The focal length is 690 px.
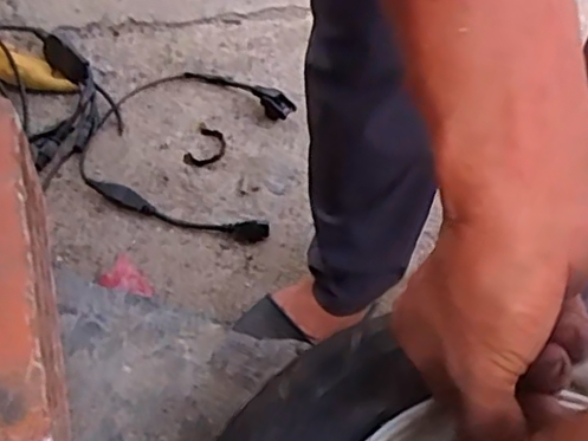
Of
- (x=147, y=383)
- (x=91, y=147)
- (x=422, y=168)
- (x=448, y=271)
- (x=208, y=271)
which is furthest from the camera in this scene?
(x=91, y=147)

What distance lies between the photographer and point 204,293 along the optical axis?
0.923 meters

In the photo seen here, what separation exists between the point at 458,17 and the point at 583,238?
0.327ft

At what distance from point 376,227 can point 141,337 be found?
0.368m

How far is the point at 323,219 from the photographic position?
2.539 ft

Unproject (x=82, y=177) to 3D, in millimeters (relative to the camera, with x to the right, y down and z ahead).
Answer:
(-319, -64, 1022)

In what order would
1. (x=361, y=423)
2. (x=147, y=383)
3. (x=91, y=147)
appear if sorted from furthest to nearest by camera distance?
(x=91, y=147) > (x=147, y=383) > (x=361, y=423)

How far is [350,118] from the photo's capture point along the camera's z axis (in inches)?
25.91

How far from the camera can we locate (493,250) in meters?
0.276

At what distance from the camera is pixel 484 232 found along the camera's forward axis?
27.6 cm

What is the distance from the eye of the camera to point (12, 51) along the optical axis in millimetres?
1122

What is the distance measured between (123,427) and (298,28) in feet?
3.121

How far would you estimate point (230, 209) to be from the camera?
3.321 feet

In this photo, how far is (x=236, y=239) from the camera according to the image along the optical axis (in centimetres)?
98.0

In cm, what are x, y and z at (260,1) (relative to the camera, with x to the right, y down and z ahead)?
(-6.4, -39.0, 128.9)

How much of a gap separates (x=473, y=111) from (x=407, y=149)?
0.425 meters

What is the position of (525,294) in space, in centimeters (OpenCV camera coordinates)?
(8.9, 3.0, 27.6)

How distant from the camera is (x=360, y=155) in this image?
69.3cm

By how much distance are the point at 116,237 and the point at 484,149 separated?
0.760 m

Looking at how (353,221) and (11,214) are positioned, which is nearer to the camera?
(11,214)

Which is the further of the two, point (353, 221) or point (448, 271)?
point (353, 221)

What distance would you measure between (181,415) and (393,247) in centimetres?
41.3

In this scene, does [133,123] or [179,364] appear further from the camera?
[133,123]
